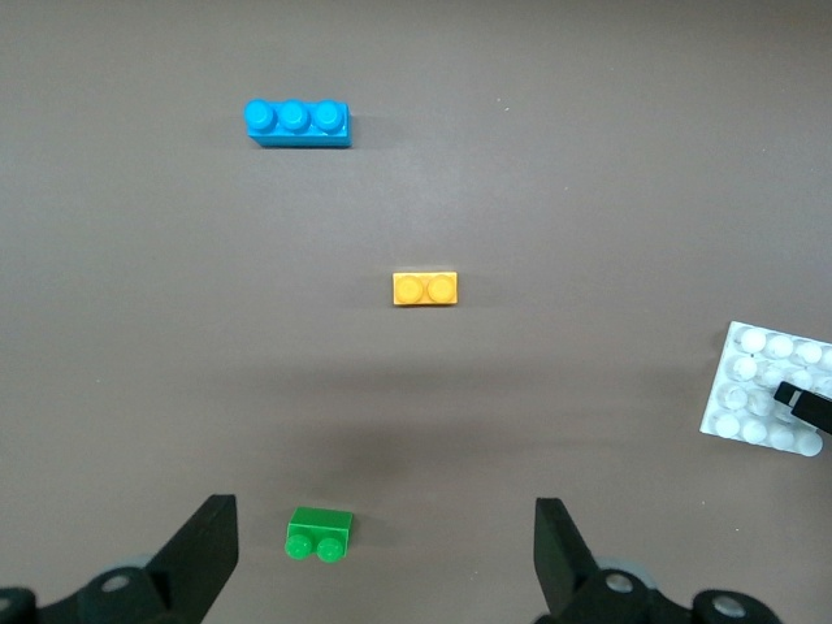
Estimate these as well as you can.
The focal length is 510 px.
Tell me the gap between the fingertips and the small two-stud yellow block at (414, 289). In mm, please. Leave out the unit.
340
The gripper needs to line up with the green brick at (319, 532); what side-to-side move does that take (mm)? Leave out the unit. Use signs: + is right.
-94
Am I, at my fingertips, closer than 900 mm to the blue brick at (293, 122)?
Yes
